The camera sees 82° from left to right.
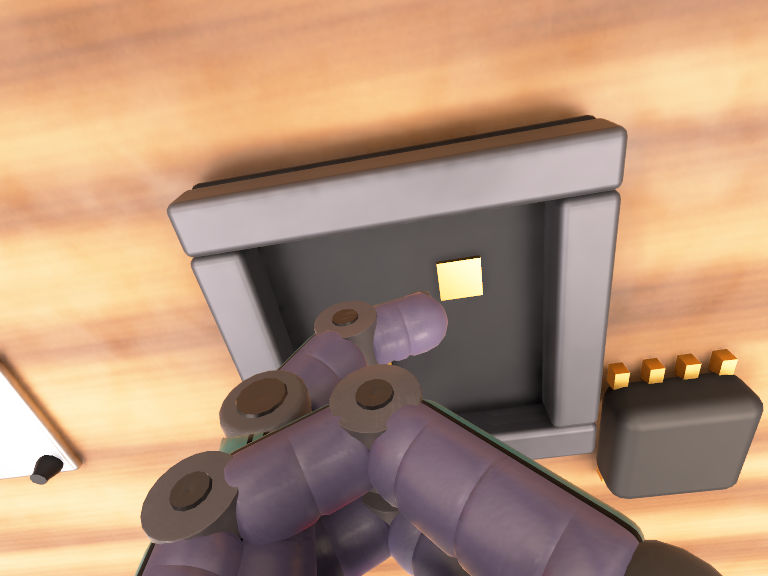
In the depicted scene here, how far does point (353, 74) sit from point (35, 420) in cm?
21.7

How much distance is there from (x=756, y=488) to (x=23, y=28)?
387 millimetres

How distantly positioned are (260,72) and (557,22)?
0.092 meters

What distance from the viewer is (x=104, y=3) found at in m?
0.129

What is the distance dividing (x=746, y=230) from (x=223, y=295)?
195mm

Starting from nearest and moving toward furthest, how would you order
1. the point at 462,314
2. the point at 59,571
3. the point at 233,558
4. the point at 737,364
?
the point at 233,558, the point at 462,314, the point at 737,364, the point at 59,571

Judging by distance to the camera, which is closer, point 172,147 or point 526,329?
point 172,147

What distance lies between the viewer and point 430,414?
50 millimetres

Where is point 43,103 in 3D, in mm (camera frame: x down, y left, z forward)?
(-60, 111, 143)

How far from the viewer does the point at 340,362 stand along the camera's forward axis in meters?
0.074

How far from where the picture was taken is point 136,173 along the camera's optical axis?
0.155 meters

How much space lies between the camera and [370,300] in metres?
0.173

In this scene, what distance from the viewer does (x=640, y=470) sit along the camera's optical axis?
0.197 m

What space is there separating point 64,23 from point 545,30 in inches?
5.71

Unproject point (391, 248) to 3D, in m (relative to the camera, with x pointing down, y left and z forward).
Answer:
(-0.015, -0.003, 0.161)

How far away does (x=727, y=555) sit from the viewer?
0.280 metres

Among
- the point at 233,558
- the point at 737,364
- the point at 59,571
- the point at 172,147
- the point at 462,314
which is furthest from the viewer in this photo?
the point at 59,571

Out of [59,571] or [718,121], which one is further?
[59,571]

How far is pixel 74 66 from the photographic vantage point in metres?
0.138

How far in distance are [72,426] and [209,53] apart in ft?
0.638

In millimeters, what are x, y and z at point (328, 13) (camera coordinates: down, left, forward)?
(-82, 17, 131)

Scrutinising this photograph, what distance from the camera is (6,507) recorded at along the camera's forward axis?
254 millimetres
